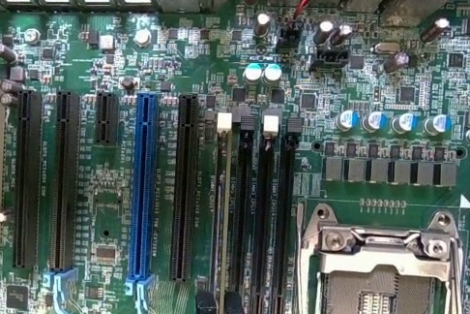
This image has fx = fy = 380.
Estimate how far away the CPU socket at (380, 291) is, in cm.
17.3
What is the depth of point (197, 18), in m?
0.189
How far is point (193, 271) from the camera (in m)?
0.192
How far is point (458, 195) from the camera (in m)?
0.179
